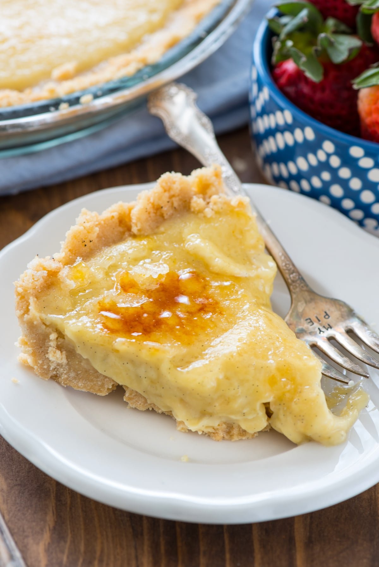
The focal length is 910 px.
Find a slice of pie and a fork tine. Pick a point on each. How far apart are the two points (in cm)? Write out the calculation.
Slice of pie: pixel (177, 317), depth: about 29.6 cm
Fork tine: pixel (339, 357), depth: about 30.9 cm
Offset across the image: about 5.6 cm
Depth offset = 30.9 - 29.6 = 1.3 cm
Distance = sqrt(offset across the image^2 + depth offset^2) = sqrt(5.6^2 + 1.3^2) = 5.7 cm
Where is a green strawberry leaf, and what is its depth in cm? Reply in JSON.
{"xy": [339, 46], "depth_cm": 35.2}
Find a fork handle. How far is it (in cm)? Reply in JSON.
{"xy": [211, 154], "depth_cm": 37.9}
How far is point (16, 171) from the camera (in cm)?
39.3
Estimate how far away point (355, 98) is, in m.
0.361
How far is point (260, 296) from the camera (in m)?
0.315
